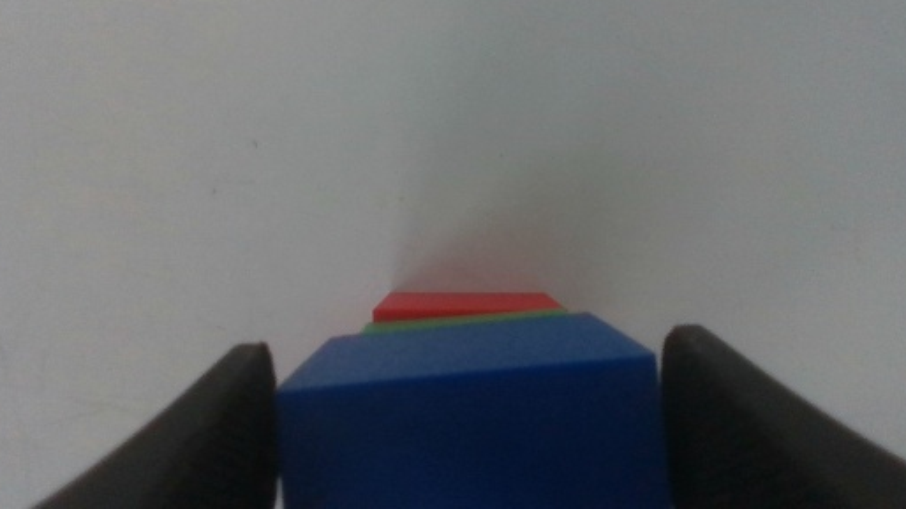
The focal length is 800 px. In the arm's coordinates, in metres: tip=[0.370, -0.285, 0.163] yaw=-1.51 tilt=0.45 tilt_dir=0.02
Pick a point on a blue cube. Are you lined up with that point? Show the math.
Blue cube: pixel (471, 430)
Spot straight below the gripper: (486, 387)
Gap right in the image: about -0.002 m
Gap up in the image: about -0.004 m
Image right, in the arm's axes = (cos(yaw), sin(yaw)) = (cos(-1.51), sin(-1.51)) = (0.061, -0.998)
Image up, in the arm's axes = (-sin(yaw), cos(yaw)) = (0.998, 0.061)
Move = gap right * image right + gap up * image up = -0.002 * (0.061, -0.998) + (-0.004) * (0.998, 0.061) = (-0.004, 0.002) m
Target = tip + move = (0.370, -0.285) + (-0.004, 0.002) = (0.366, -0.283) m
Length of the move = sqrt((-0.004)^2 + 0.002^2) = 0.004 m
Lined up (within 0.02 m)? 0.004 < 0.02, so yes
